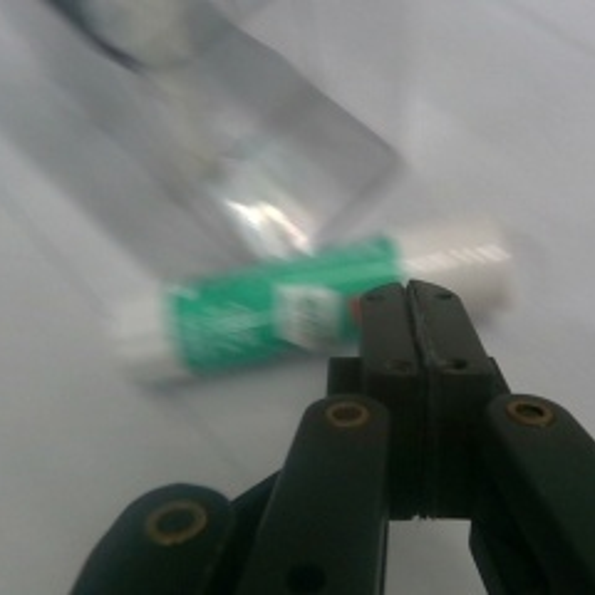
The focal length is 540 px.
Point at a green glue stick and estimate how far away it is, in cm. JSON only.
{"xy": [224, 321], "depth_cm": 13.6}
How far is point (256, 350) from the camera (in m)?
0.139
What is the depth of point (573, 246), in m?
0.152
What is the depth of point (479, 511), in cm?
7.5
